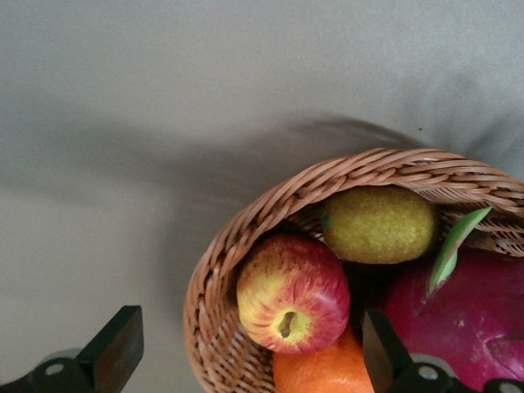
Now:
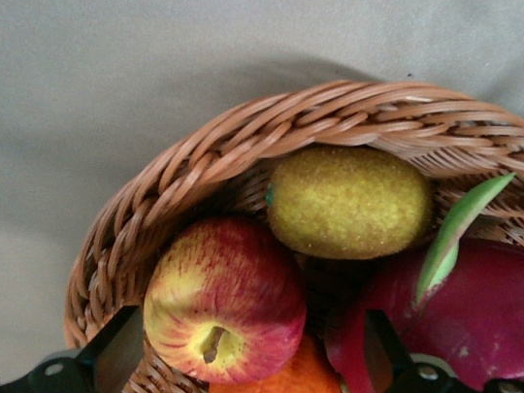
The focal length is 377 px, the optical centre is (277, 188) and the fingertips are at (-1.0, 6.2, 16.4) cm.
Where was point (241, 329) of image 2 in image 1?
[310, 312]
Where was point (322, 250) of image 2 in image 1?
[364, 258]
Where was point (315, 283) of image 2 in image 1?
[351, 282]
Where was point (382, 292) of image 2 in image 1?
[405, 287]
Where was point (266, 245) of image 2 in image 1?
[322, 254]
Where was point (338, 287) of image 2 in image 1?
[368, 285]
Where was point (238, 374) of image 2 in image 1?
[304, 346]
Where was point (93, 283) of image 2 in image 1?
[209, 283]
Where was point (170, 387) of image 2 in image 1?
[243, 362]
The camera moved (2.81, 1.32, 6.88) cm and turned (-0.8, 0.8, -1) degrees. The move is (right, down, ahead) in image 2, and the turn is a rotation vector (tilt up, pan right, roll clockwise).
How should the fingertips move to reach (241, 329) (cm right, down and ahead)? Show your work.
Same point in image 1: (310, 312)
Lens distortion: small
Without the rotation = (310, 312) rotated by (0.8, -0.8, 1) degrees = (302, 307)
Shift in x = 302 - 241 = 61 px
Pixels from centre = 302 - 277 = 25 px
Depth = (focal length * move right - pixels from centre * move ahead) / shift = (377 * 2.81 - 25 * 6.88) / 61 = (1059.37 - 172) / 61 = 887.37 / 61 = 14.5 cm
Right of the camera = (x - centre x) * depth / focal length = (241 - 277) * 14.5 / 377 = -1.4 cm
Down from the camera = (y - centre y) * depth / focal length = (329 - 188) * 14.5 / 377 = 5.4 cm
From the fingertips = (right, down, depth) - fingertips = (-1.4, 5.4, 14.5) - (-1.0, 6.2, 16.4) = (-0.4, -0.8, -1.9) cm
Between the fingers? yes
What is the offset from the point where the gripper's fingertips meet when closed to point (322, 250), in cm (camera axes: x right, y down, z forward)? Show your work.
Same point in image 1: (364, 258)
Lens distortion: small
Without the rotation = (364, 258) rotated by (0.8, -0.8, 1) degrees = (357, 254)
Shift in x = 357 - 322 = 35 px
Pixels from centre = 357 - 277 = 80 px
Depth = (focal length * move right - pixels from centre * move ahead) / shift = (377 * 2.81 - 80 * 6.88) / 35 = (1059.37 - 550.4) / 35 = 508.97 / 35 = 14.5 cm
Right of the camera = (x - centre x) * depth / focal length = (322 - 277) * 14.5 / 377 = 1.7 cm
Down from the camera = (y - centre y) * depth / focal length = (250 - 188) * 14.5 / 377 = 2.4 cm
From the fingertips = (right, down, depth) - fingertips = (1.7, 2.4, 14.5) - (-1.0, 6.2, 16.4) = (2.7, -3.8, -1.9) cm
Between the fingers? no
